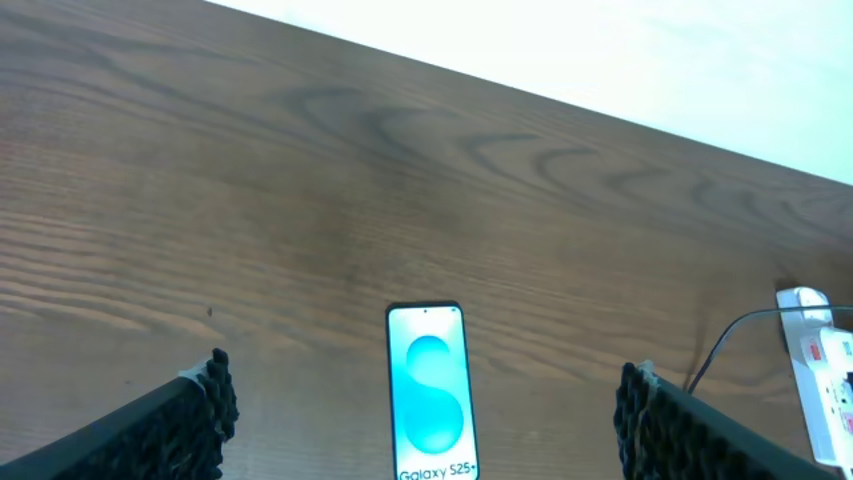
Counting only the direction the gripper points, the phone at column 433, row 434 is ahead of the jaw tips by 0.20 m.
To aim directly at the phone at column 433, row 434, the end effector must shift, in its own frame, down.
